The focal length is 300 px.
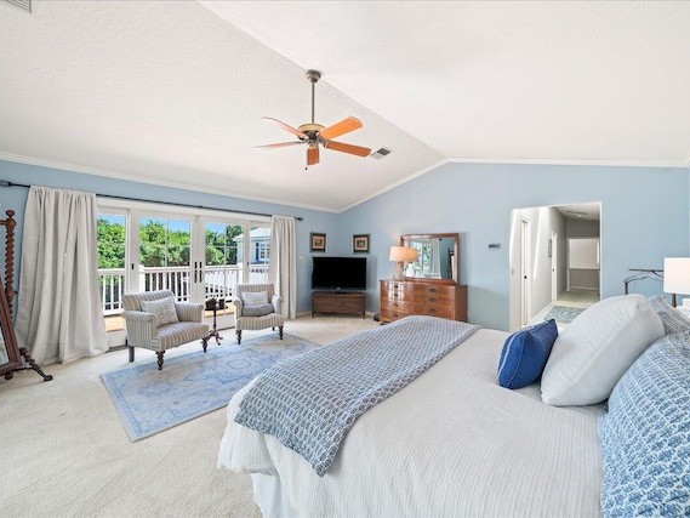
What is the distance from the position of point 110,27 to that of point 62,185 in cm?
246

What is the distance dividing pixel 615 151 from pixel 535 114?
4.46 ft

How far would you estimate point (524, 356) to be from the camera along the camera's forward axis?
4.39ft

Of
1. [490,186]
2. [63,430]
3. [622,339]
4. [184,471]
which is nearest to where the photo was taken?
[622,339]

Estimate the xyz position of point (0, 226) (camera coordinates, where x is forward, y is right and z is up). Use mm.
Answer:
(3081, -3607, 344)

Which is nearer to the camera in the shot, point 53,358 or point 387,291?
point 53,358

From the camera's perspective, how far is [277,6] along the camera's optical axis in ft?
5.94

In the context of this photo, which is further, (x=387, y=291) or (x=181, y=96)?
(x=387, y=291)

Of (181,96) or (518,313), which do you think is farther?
(518,313)

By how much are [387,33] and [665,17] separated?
54.0 inches

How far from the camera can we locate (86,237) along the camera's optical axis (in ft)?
11.6

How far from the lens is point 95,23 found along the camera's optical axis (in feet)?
6.12

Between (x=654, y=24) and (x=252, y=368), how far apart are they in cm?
388

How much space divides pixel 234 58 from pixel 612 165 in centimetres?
432

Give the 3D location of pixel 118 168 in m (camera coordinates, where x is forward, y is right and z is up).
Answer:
(3.71, -2.84, 1.14)

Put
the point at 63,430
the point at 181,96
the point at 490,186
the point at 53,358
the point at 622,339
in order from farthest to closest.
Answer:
the point at 490,186, the point at 53,358, the point at 181,96, the point at 63,430, the point at 622,339

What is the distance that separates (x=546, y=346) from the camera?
1.41 metres

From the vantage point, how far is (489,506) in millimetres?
764

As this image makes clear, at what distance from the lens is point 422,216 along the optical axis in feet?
17.8

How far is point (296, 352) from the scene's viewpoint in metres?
3.88

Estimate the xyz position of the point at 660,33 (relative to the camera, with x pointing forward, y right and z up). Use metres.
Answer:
(1.57, 1.59, 1.14)

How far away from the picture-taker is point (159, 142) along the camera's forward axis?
3.27 meters

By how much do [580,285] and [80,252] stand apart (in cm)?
1306
